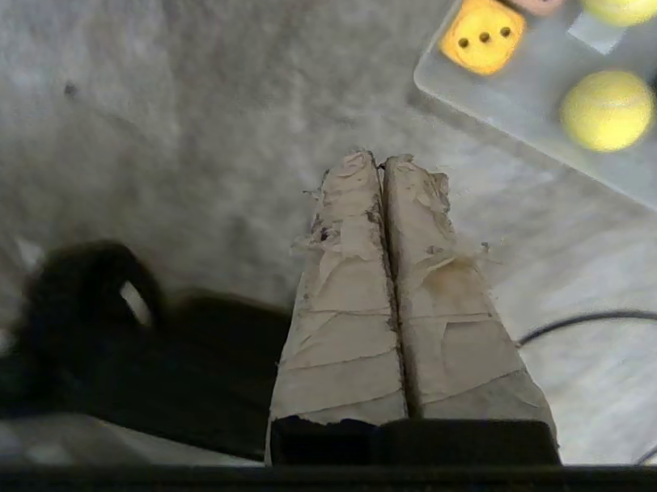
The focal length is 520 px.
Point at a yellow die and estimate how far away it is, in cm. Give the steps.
Position in the image: (481, 38)
Opposite edges: (455, 20), (513, 52)
Size in pixels = sqrt((513 - 455)**2 + (52 - 20)**2) = 66 px
Actual size ~ 4.9 cm
Depth = focal length * actual size / size in pixels = 520 * 4.9 / 66 = 38.6 cm
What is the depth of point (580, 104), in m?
0.395
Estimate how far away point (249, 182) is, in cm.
50.0
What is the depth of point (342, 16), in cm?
42.2
